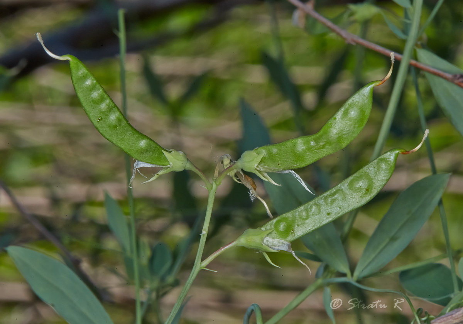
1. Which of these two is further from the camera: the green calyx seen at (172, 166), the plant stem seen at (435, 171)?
It would be the plant stem.
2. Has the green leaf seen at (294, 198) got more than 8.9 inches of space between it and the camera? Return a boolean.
false
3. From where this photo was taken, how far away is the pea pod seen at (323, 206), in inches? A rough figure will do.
Roughly 4 inches.
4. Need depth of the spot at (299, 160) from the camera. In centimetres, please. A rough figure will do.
It's roughly 11 centimetres from the lens.
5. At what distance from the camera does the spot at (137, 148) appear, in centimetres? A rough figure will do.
11 centimetres from the camera.
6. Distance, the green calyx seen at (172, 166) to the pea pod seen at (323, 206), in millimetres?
I'd say 25 millimetres.
